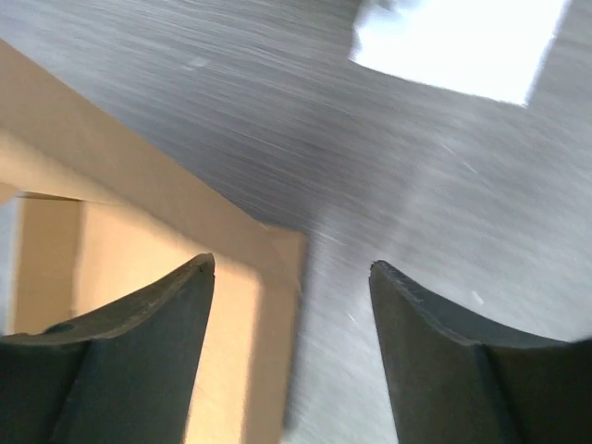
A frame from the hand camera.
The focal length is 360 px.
Q: How far away does pixel (560, 40) sit from the point where this was shot? Use cm.
A: 23.5
Q: Which of the two, pixel (61, 206) or pixel (94, 425), is further from the camera?
A: pixel (61, 206)
Q: i need the depth for pixel (474, 139)
Use cm.
A: 25.2
Q: Pixel (283, 224) is how far from the camera? Use cm.
A: 30.2
Q: Could you work out the distance between pixel (474, 139) and pixel (61, 206)? Use cm.
A: 37.6
Q: How far away does pixel (270, 114) sit from the point where this was shot? Use cm.
A: 30.8
